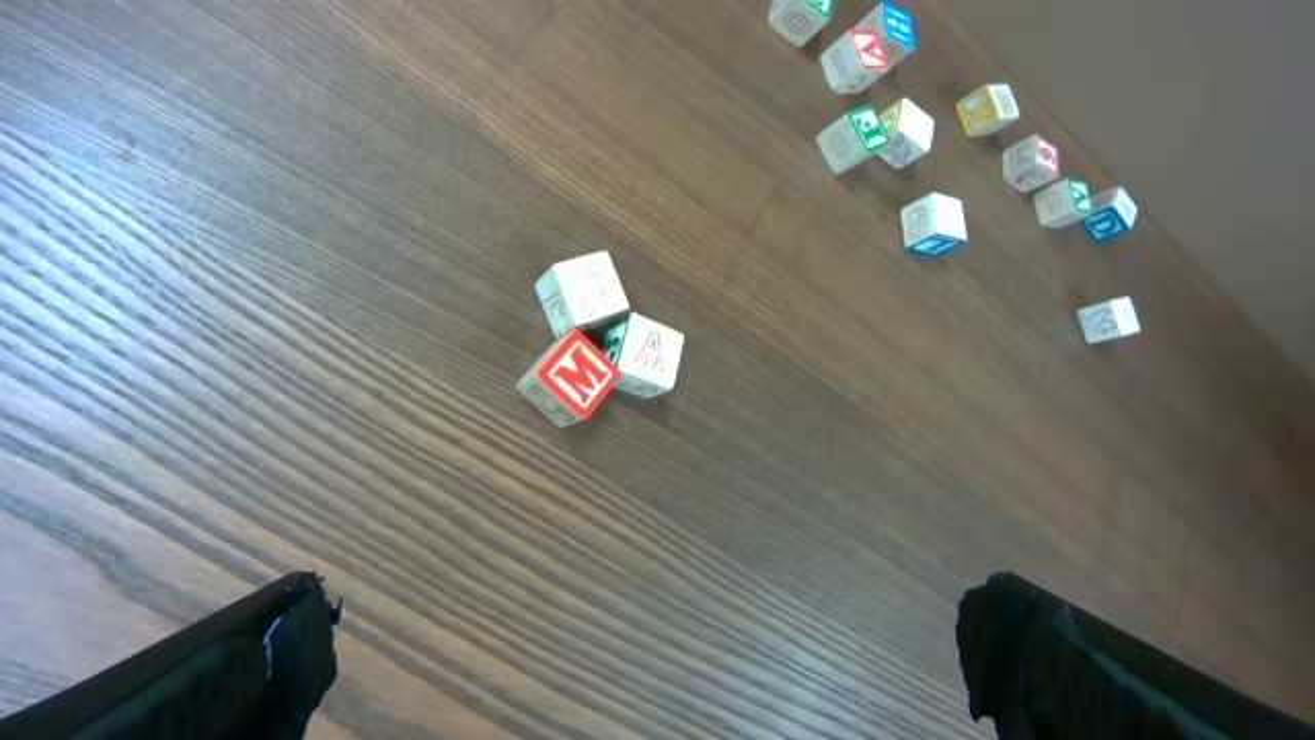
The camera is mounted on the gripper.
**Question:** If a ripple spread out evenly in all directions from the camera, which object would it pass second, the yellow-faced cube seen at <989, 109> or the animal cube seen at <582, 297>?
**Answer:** the yellow-faced cube

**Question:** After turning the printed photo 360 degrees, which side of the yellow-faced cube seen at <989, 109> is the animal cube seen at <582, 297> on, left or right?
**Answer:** left

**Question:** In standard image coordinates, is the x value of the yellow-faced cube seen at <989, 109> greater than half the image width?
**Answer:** yes

